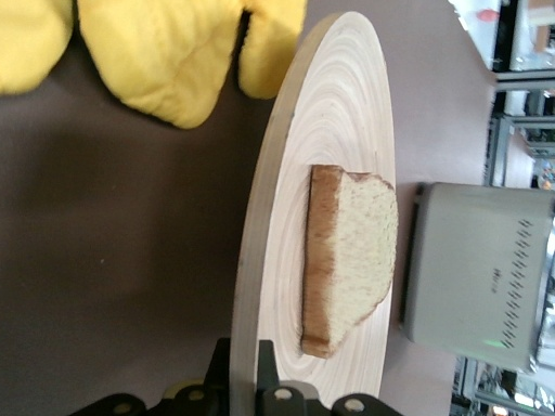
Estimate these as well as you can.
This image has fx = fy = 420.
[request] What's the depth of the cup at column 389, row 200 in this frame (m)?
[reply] This photo doesn't show any cup.
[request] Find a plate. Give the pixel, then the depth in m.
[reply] column 345, row 96, 0.262 metres
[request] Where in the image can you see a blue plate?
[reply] I can't see the blue plate here.
